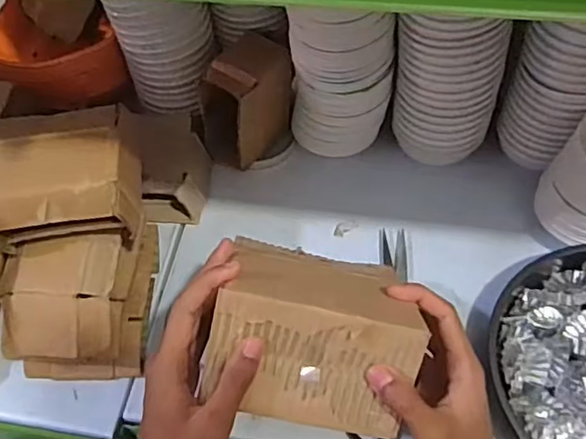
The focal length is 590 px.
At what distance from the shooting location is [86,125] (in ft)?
1.438

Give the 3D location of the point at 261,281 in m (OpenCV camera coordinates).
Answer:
(-0.020, 0.040, 0.380)

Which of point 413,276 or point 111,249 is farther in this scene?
point 413,276

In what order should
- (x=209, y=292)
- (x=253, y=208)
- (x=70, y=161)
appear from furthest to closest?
(x=253, y=208) → (x=70, y=161) → (x=209, y=292)

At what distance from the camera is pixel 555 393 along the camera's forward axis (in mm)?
436

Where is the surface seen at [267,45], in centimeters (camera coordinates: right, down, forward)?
(-2.3, -15.6, 54.4)

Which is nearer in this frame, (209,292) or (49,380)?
(209,292)

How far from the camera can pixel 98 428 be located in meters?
0.460

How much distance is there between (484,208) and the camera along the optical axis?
0.582 meters

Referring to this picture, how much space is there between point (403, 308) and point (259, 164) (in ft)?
0.926

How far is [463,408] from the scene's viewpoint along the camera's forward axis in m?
0.384

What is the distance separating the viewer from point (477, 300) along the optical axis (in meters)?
0.513

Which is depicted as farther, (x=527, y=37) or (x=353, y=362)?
(x=527, y=37)

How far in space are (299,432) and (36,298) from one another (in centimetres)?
22.5

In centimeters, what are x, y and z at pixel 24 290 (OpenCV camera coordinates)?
(-20.1, 5.3, 43.4)

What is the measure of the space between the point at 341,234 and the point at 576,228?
0.672ft

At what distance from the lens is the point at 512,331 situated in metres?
0.473

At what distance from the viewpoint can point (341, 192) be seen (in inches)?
23.78

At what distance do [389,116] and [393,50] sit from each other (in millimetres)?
82

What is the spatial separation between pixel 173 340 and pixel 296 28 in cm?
28.6

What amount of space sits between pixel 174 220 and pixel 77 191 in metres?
0.161

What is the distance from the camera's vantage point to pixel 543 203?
1.756 feet

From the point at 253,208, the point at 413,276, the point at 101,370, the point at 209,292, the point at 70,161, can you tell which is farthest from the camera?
the point at 253,208
